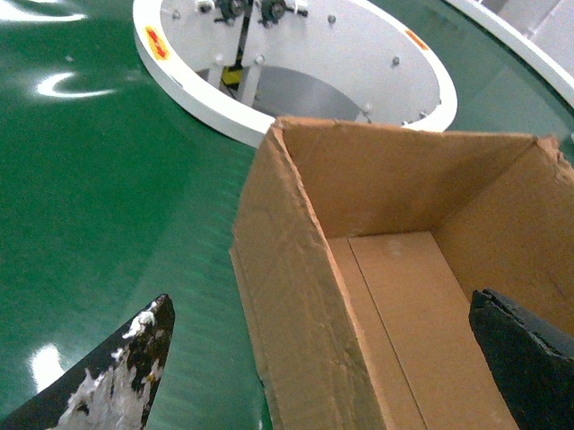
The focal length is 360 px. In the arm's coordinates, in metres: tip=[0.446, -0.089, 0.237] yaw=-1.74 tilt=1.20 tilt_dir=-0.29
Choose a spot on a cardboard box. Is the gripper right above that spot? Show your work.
Cardboard box: at (371, 227)
Going straight down, the gripper lands: below the image
Error right in the image ≈ 0.172 m
Error up in the image ≈ 0.238 m
Image right, in the arm's axes = (cos(yaw), sin(yaw)) = (cos(-1.74), sin(-1.74)) = (-0.168, -0.986)
Image up, in the arm's axes = (-sin(yaw), cos(yaw)) = (0.986, -0.168)
Move = error right × image right + error up × image up = 0.172 × (-0.168, -0.986) + 0.238 × (0.986, -0.168) = (0.206, -0.210) m
Goal = tip + move = (0.446, -0.089) + (0.206, -0.210) = (0.652, -0.299) m
Length of the move = √(0.206² + (-0.210)²) = 0.294 m
Lined up (within 0.02 m)? 0.294 ≥ 0.02, so no
